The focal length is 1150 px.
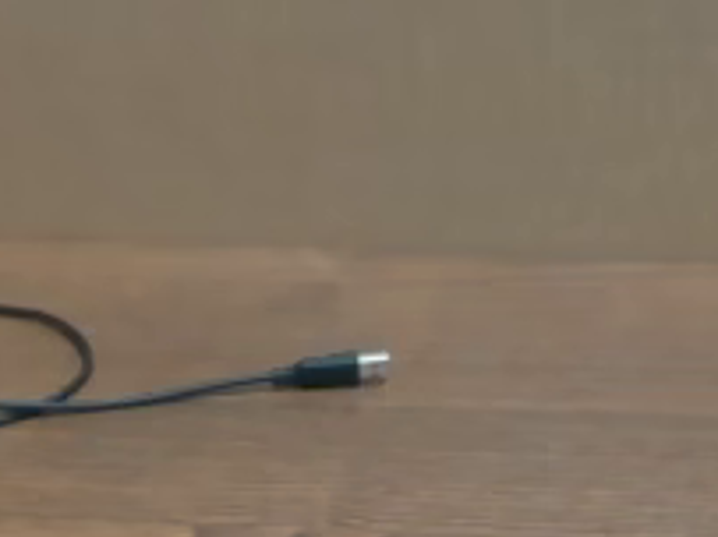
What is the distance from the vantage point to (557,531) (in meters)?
0.395

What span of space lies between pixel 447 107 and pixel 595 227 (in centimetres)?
10.1

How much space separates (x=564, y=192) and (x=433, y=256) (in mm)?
76

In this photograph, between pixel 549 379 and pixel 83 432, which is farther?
pixel 549 379

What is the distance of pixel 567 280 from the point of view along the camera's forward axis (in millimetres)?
588

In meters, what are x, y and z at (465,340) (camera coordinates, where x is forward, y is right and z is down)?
(0.526, 0.049, 0.034)

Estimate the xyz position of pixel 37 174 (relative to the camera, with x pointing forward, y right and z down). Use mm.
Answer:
(622, -170, -48)

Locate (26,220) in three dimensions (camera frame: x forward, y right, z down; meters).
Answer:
(0.632, -0.179, -0.024)

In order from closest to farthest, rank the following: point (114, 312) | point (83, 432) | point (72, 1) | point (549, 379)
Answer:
point (83, 432) < point (549, 379) < point (114, 312) < point (72, 1)

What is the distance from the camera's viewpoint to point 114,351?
1.697 feet

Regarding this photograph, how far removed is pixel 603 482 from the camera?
42.3 centimetres

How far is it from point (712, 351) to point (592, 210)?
0.391 feet

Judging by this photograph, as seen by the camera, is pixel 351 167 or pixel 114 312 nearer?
pixel 114 312

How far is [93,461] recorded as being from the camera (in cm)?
43.5

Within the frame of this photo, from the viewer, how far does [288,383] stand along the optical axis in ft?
1.602

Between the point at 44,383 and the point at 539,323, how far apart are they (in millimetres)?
227

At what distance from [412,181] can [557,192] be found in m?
0.076

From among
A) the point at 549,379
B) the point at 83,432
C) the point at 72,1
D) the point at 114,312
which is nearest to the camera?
the point at 83,432

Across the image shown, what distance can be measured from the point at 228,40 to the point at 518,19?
0.143m

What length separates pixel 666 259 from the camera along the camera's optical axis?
0.613 m

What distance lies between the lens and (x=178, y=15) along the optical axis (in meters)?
0.586

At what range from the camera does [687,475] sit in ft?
1.404
